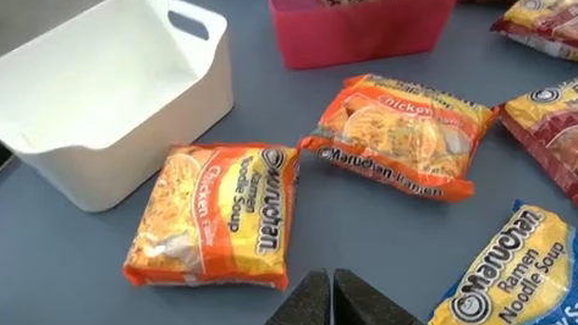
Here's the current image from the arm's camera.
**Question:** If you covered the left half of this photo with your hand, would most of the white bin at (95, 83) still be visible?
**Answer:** no

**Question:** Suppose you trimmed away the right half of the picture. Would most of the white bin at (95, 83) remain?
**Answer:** yes

